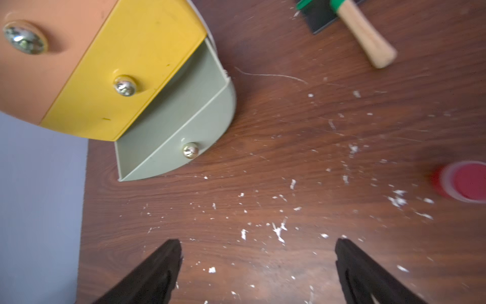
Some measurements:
Input: For the round knob at (189, 149), what's the left/right correction for the gripper? Use millimetres. No need to be exact.
Output: left 87 mm
Input: Along the approach direction, how far is the yellow drawer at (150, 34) past the fingertips? Use millimetres. No need to be exact.
Output: approx. 161 mm
Input: Estimate the left/right move needed to align the gripper with the yellow drawer. Use millimetres. No need to be exact.
Output: left 112 mm
Input: how far till the fingertips are even with the round knob at (189, 149)
Use millimetres. No need to be exact.
Output: approx. 157 mm
